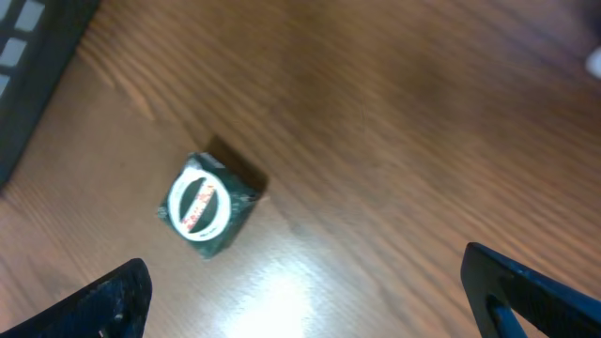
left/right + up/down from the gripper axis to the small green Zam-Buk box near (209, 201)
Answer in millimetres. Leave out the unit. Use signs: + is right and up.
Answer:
[-69, -50]
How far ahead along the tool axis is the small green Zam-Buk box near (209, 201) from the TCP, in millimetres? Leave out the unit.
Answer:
131
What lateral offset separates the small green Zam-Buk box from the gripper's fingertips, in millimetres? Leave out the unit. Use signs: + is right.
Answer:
-69
